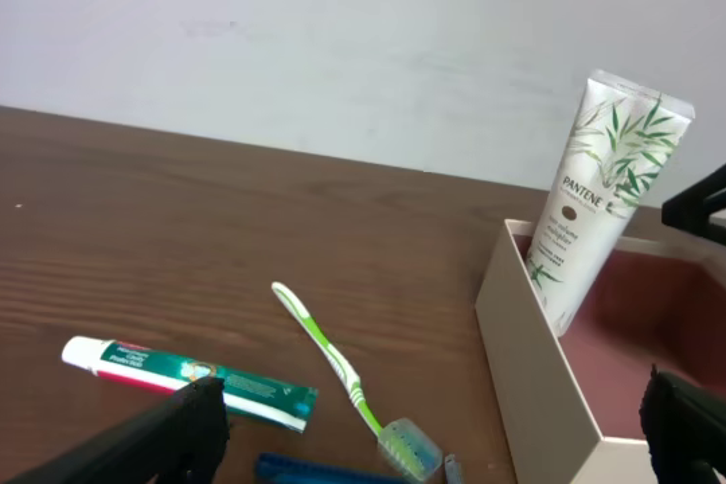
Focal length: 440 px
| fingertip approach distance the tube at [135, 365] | 12.3 cm. |
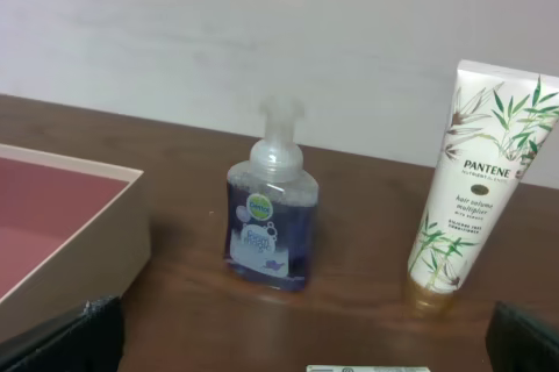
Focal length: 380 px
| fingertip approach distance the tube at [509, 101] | 17.9 cm. |
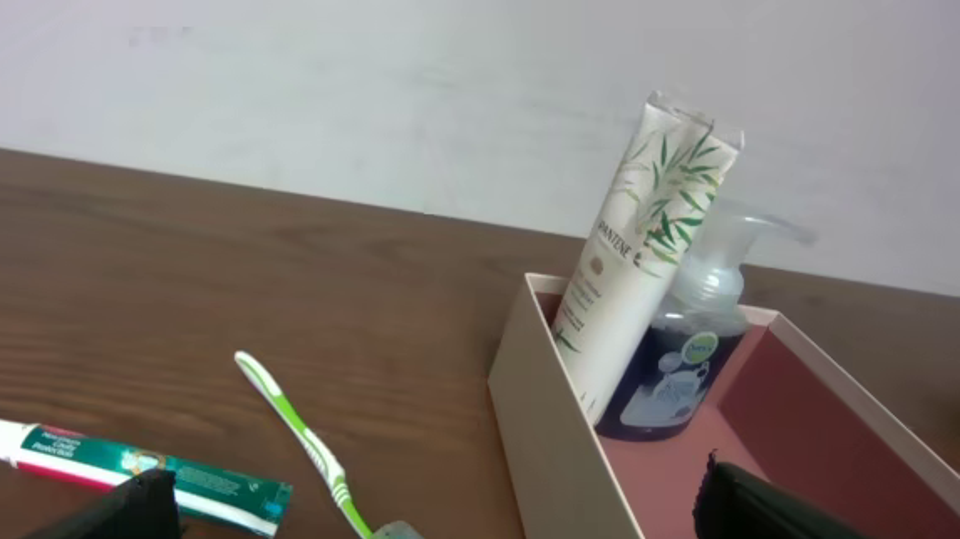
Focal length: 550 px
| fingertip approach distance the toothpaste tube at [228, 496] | 12.1 cm. |
